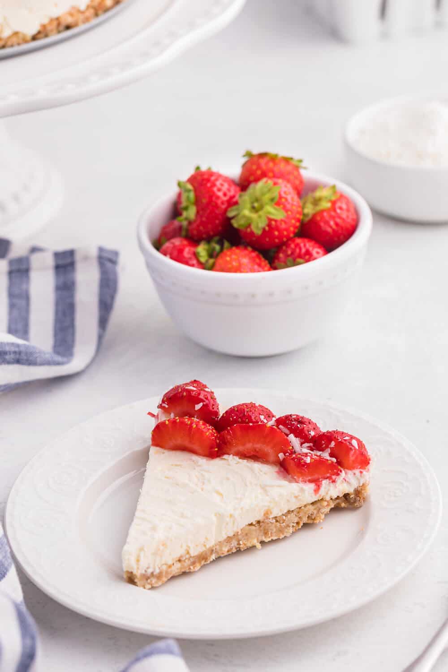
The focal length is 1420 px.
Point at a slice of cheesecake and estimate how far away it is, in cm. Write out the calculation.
Location: (233, 482)
Edge pixels: (130, 526), (360, 439)
Apparent span = √((360 - 130)² + (526 - 439)²) = 246 px
True span ≈ 11.7 cm
Distance from the camera = focal length × true span / apparent span = 1420 × 11.7 / 246 = 67.5 cm
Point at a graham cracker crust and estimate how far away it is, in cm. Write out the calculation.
Location: (253, 536)
Edge pixels: (128, 582), (368, 489)
Apparent span = √((368 - 128)² + (582 - 489)²) = 257 px
True span ≈ 12.2 cm
Distance from the camera = focal length × true span / apparent span = 1420 × 12.2 / 257 = 67.4 cm
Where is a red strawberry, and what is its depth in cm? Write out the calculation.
Location: (266, 213)
Edge pixels: (242, 239), (292, 187)
Apparent span = √((292 - 242)² + (239 - 187)²) = 72 px
True span ≈ 4.0 cm
Distance from the camera = focal length × true span / apparent span = 1420 × 4.0 / 72 = 78.9 cm
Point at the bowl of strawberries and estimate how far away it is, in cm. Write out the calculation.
Location: (256, 255)
Edge pixels: (148, 269), (369, 234)
Apparent span = √((369 - 148)² + (269 - 234)²) = 224 px
True span ≈ 12.7 cm
Distance from the camera = focal length × true span / apparent span = 1420 × 12.7 / 224 = 80.5 cm
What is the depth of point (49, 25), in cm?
78.9
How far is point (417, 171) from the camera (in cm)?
92.5
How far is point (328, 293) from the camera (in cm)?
79.3
